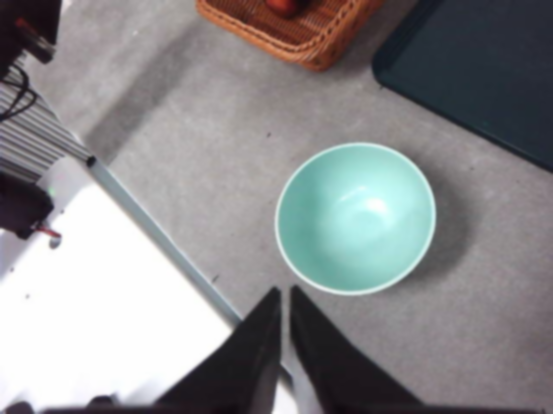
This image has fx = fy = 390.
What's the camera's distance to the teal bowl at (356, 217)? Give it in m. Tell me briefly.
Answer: That's 0.341 m.
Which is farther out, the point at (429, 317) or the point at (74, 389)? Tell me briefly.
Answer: The point at (74, 389) is the farther one.
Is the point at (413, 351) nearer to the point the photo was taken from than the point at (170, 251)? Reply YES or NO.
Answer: YES.
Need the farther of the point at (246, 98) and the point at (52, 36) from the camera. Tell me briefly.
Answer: The point at (246, 98) is further.
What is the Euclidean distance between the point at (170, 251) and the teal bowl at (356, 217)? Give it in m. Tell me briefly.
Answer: I'd say 0.200 m.
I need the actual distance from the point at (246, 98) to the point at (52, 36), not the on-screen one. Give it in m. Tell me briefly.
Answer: Roughly 0.193 m.
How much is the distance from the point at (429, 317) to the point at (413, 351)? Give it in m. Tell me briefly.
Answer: That's roughly 0.028 m.
